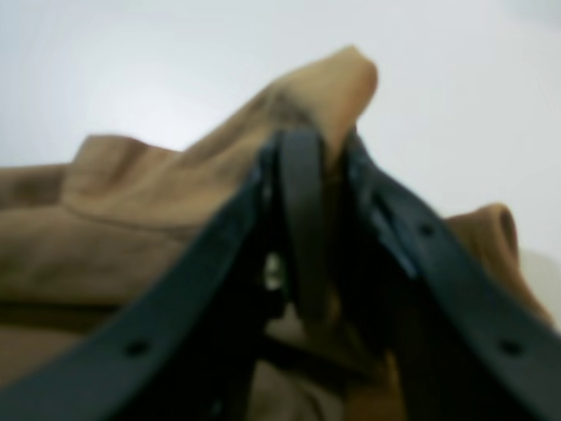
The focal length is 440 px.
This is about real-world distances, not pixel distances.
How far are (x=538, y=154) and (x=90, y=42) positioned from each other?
0.293 m

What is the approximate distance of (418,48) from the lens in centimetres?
22.1

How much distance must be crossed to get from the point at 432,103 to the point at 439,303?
16.1 centimetres

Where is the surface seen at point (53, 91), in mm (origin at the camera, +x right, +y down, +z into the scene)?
(-147, -78, 302)

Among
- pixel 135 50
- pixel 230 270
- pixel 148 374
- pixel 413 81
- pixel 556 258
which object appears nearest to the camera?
pixel 148 374

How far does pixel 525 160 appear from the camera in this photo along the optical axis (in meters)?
0.176

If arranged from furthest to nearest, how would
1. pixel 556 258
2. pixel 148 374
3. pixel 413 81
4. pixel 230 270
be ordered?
pixel 413 81 > pixel 556 258 > pixel 230 270 > pixel 148 374

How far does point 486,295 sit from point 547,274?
0.371 ft

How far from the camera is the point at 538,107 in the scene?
0.603 ft

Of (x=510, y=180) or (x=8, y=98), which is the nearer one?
(x=510, y=180)

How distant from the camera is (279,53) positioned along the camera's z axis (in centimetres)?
25.1

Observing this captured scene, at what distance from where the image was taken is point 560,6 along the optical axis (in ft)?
0.671

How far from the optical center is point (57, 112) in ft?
0.952

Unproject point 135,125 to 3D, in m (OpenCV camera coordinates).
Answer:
(-0.082, -0.049, 0.262)

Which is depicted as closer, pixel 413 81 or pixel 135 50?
pixel 413 81

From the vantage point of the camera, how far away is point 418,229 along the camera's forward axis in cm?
8.1

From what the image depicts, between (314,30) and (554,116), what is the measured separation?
0.452 feet

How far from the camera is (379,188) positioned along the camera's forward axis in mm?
94

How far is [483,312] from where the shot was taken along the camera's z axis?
62 mm

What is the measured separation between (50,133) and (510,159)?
25.9 centimetres

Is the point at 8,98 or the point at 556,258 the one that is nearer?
the point at 556,258

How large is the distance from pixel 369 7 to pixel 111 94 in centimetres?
16.5

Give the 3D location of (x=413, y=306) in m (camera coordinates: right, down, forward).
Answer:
(0.024, 0.017, 0.076)
